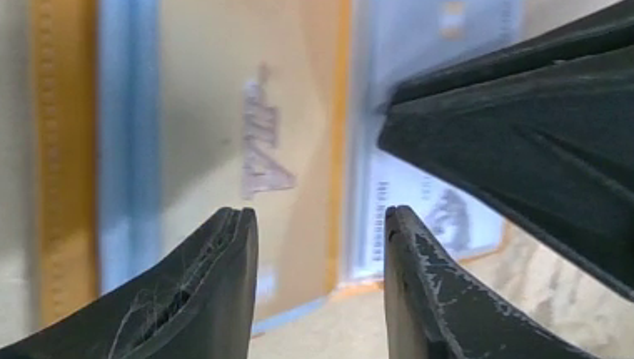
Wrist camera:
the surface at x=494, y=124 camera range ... 17.3 cm.
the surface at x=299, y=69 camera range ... 18.9 cm.
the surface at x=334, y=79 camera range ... 19.7 cm.
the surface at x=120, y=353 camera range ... 7.7 cm.
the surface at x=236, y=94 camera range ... 17.8 cm.
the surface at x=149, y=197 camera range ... 17.1 cm.
